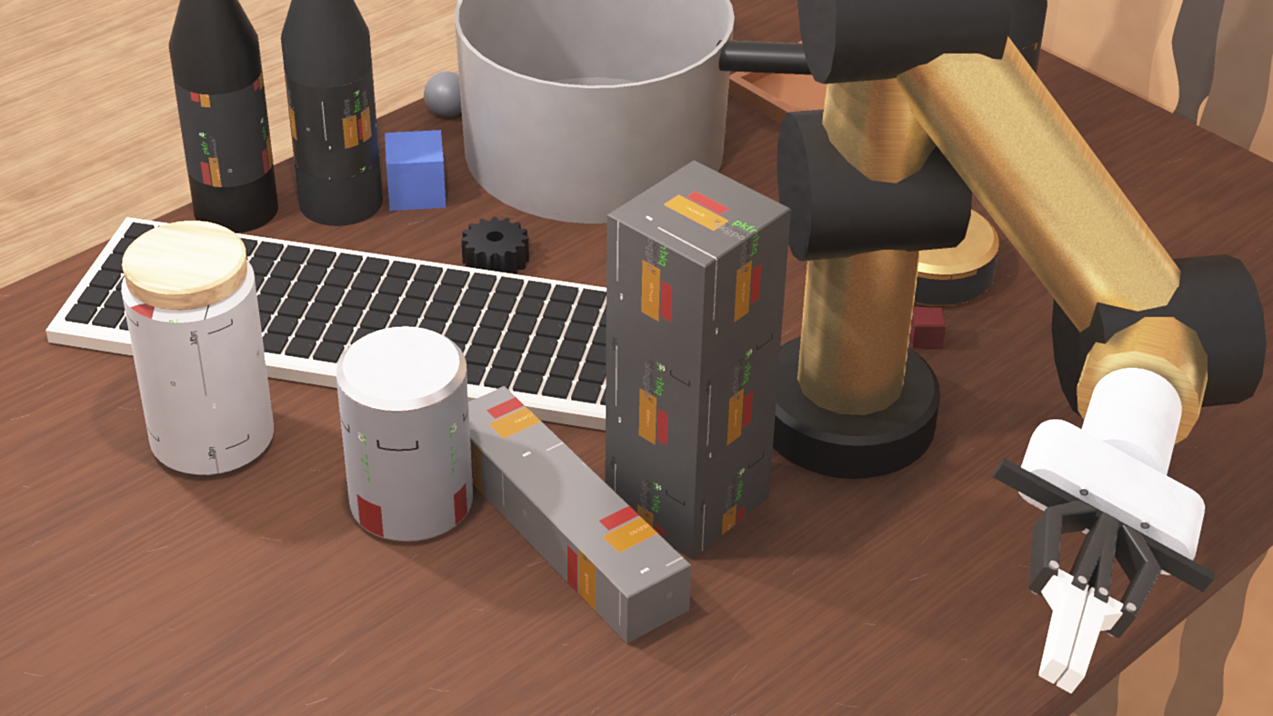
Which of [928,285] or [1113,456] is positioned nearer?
[1113,456]

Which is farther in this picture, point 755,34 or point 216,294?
point 755,34

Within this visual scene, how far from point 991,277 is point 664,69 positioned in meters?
0.333

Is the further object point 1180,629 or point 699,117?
point 1180,629

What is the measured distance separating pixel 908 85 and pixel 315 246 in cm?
49.6

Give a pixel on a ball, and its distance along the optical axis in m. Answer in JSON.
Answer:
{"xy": [444, 94], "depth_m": 1.534}

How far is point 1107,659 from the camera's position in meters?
1.142

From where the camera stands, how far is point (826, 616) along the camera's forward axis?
1162 millimetres

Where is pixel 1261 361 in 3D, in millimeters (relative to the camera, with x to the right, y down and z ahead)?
(347, 2, 1129)

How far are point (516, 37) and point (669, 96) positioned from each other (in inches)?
7.86

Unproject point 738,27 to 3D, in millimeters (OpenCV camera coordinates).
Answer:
(84, -271, 1669)

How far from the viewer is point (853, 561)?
1.196 m

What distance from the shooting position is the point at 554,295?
53.58 inches

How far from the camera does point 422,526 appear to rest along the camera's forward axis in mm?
1192

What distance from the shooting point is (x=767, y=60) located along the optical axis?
55.60 inches

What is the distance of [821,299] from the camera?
3.947 feet

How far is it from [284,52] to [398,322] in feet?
0.670

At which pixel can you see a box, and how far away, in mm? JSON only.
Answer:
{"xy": [575, 518], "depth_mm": 1166}

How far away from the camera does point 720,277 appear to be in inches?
42.32
